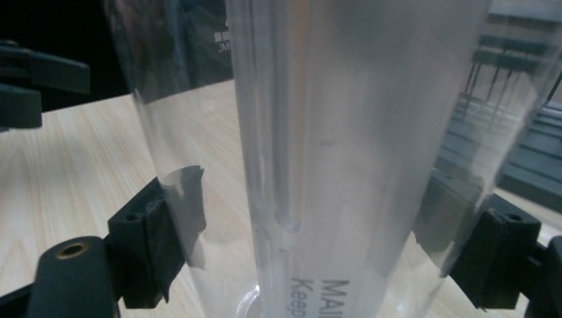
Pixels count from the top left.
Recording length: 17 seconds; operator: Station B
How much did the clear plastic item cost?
The photo doesn't show its price, so I can't tell.
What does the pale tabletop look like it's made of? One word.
Wood
Estimate the camera's range to the spot at x=345, y=133.
approximately 4.8 centimetres
Kindly provide the distance between the surface at x=146, y=304 and the spot at x=345, y=133.
approximately 6.0 centimetres
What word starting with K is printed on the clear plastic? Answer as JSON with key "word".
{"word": "Keep"}
How far is the surface at x=369, y=106 to the surface at x=70, y=227?
approximately 22.2 centimetres
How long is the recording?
The recording is 17 seconds long.
